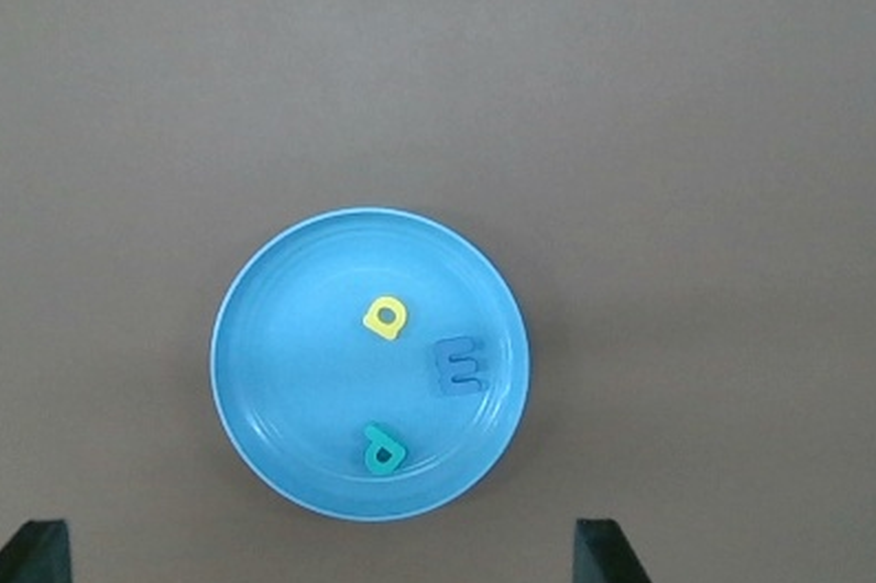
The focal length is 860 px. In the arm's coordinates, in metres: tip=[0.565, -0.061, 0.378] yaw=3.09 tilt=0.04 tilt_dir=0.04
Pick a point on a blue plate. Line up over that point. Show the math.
Blue plate: at (368, 348)
Going straight down, the gripper lands at: (385, 259)
Gap right in the image ≈ -0.012 m
Gap up in the image ≈ -0.058 m
Image right, in the arm's axes = (cos(yaw), sin(yaw)) = (cos(3.09), sin(3.09)) = (-0.999, 0.052)
Image up, in the arm's axes = (-sin(yaw), cos(yaw)) = (-0.052, -0.999)
Move = gap right · image right + gap up · image up = -0.012 · (-0.999, 0.052) + (-0.058) · (-0.052, -0.999) = (0.015, 0.057) m
Target = tip + move = (0.565, -0.061) + (0.015, 0.057) = (0.580, -0.004) m
Length of the move = √(0.015² + 0.057²) = 0.059 m
Already lined up (within 0.02 m)? 0.059 ≥ 0.02, so no
